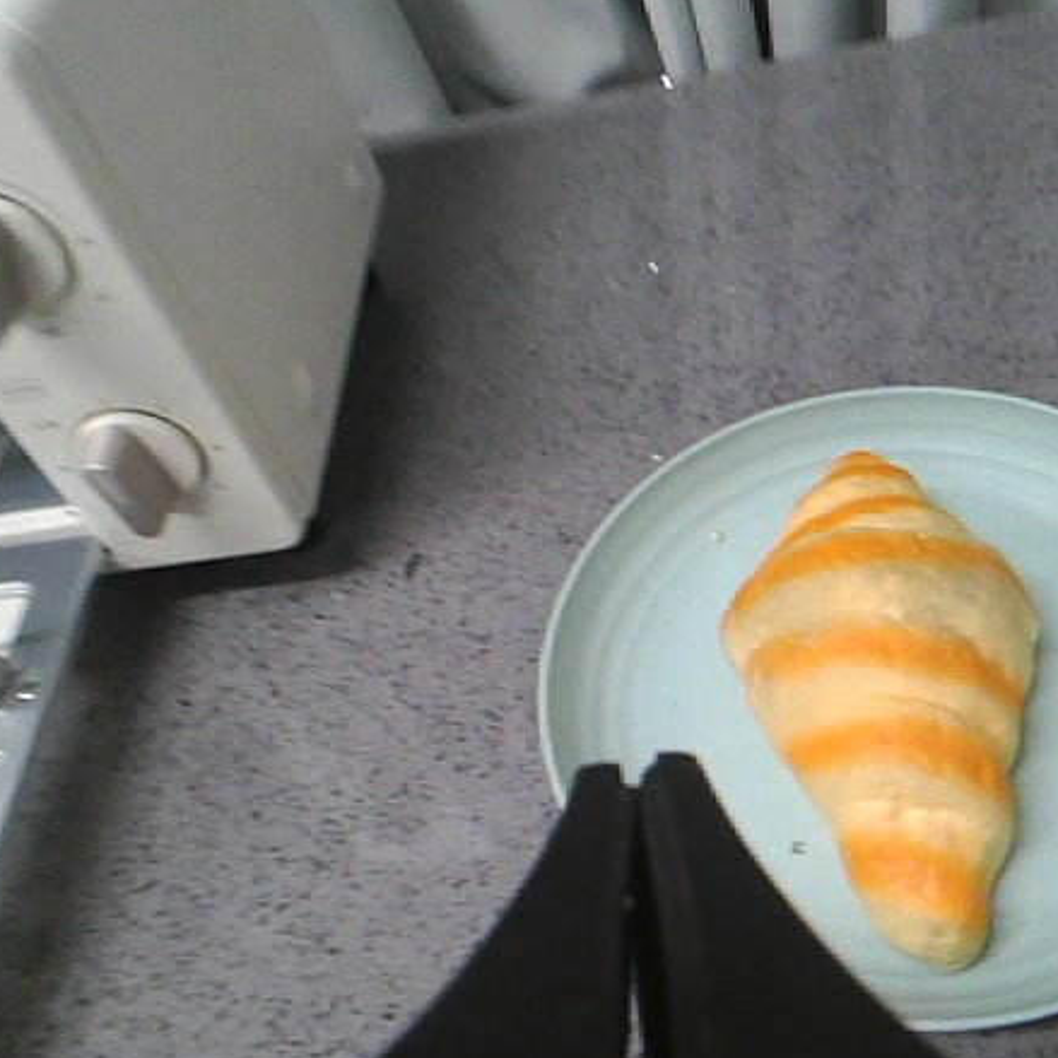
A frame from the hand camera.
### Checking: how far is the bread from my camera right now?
0.298 m

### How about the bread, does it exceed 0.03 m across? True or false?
true

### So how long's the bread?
0.115 m

